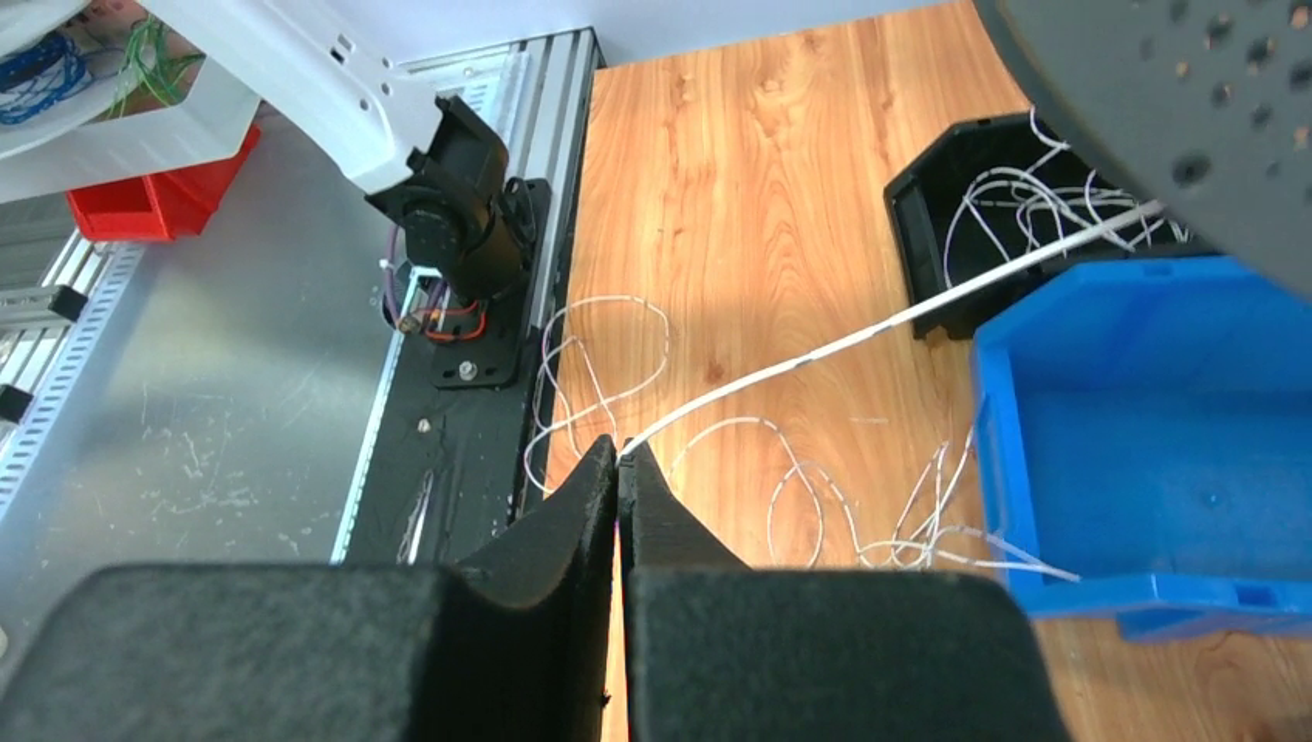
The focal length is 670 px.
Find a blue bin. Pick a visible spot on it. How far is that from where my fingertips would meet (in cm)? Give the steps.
Where the fingertips would meet: at (623, 455), depth ~ 14.9 cm
Blue bin: at (1145, 364), depth ~ 35.2 cm
Ahead = object depth - fingertip depth = 35.2 - 14.9 = 20.3 cm
Right of the fingertips ~ 27.1 cm
Down from the fingertips ~ -2.1 cm
Total distance = sqrt(ahead**2 + right**2 + down**2) = sqrt(20.3**2 + 27.1**2 + (-2.1)**2) = 33.9 cm
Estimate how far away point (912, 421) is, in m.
0.407
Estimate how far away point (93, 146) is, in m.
0.578
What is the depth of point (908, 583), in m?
0.033
